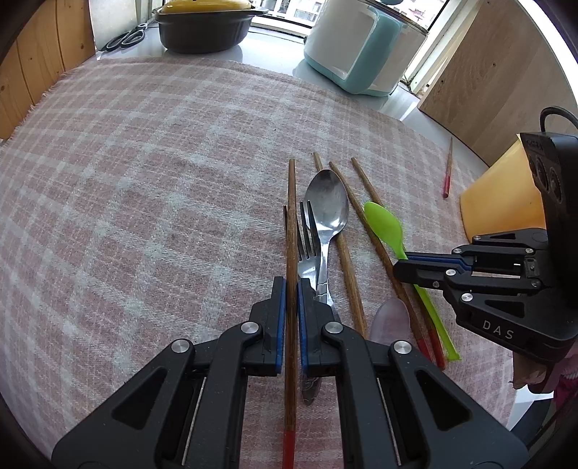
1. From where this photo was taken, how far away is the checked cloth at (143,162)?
~0.146 m
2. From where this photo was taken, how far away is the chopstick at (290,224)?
~0.145 m
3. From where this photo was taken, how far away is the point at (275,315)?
~0.086 m
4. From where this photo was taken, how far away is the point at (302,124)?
~0.209 m
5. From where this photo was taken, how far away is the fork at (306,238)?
~0.149 m
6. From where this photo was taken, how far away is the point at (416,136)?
~0.275 m
